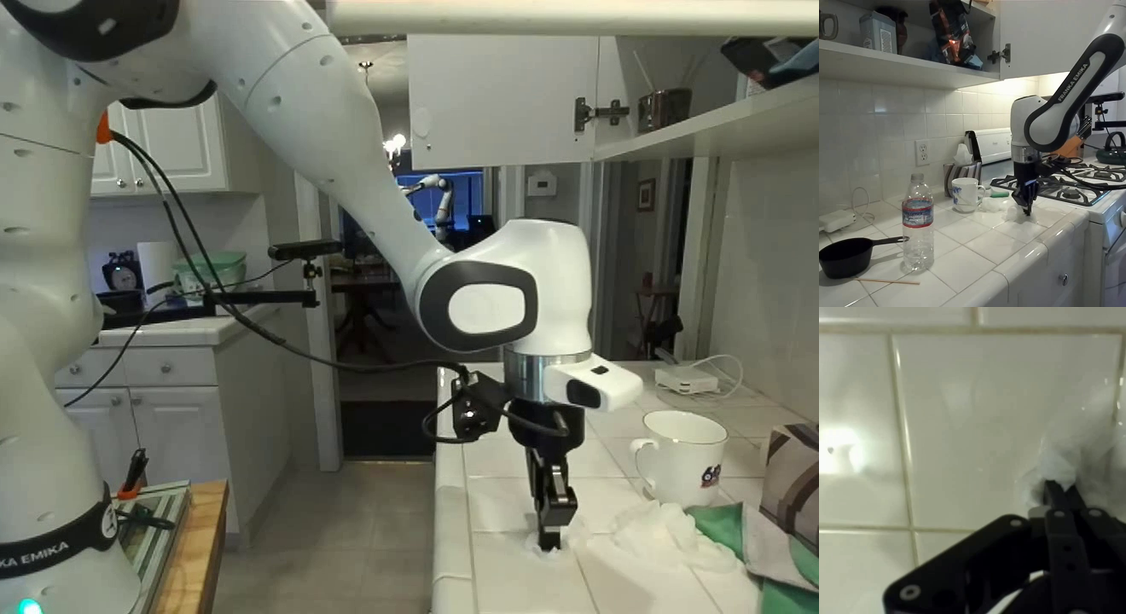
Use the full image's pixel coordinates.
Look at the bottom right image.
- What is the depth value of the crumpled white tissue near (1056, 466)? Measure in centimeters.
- The depth is 16.0 cm.
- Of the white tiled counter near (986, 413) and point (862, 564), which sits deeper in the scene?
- Farther: point (862, 564)
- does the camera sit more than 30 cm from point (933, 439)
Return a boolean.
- False
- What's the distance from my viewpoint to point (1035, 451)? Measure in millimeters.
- I'd say 164 mm.
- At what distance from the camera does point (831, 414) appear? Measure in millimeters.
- Close to 178 mm.
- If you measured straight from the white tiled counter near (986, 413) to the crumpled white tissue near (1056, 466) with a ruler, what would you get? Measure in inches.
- I'd say 1.8 in.
